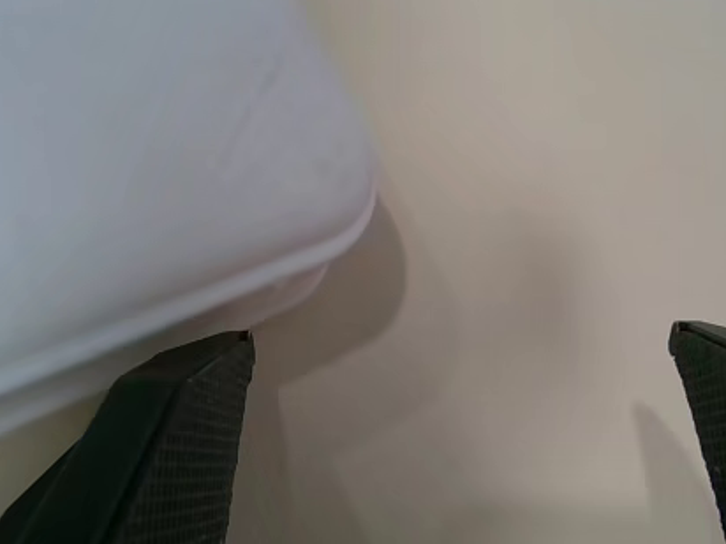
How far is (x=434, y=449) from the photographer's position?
0.11m

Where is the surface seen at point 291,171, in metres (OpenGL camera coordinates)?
(-0.010, 0.014, -0.096)

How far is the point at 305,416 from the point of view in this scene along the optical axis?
0.10 m

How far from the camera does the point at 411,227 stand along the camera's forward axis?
0.405 ft

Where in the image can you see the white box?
[50,134]

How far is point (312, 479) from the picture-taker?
102mm

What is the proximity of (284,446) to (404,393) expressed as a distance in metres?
0.02

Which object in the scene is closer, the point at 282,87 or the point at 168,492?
the point at 168,492

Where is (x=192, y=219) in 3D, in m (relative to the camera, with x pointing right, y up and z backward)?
(-0.021, 0.007, -0.088)

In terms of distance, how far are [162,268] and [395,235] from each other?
0.05 meters

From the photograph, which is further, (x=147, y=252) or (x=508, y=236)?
(x=508, y=236)

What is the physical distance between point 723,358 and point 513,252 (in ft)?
0.17

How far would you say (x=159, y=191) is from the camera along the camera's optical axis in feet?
0.28

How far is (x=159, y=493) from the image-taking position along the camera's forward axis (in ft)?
0.22

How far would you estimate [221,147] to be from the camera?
0.09 metres

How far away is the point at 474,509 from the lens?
10.9 cm

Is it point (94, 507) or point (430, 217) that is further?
point (430, 217)

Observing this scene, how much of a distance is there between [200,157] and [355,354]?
4.0 centimetres
